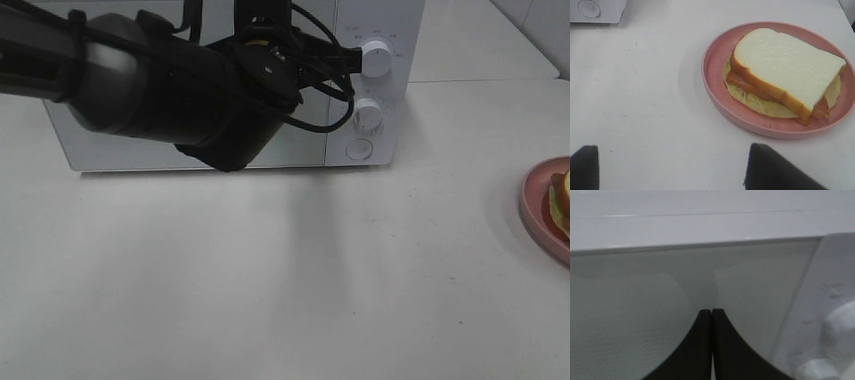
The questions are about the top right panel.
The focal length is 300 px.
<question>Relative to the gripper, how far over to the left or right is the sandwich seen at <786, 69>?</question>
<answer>Looks like 15.0cm right.</answer>
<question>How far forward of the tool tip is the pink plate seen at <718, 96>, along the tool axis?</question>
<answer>The pink plate seen at <718, 96> is 28.8cm ahead.</answer>
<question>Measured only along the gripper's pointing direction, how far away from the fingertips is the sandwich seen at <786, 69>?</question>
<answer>27.0cm in the pointing direction.</answer>
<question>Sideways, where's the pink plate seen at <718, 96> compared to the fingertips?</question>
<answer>6.9cm right to line up with the pink plate seen at <718, 96>.</answer>
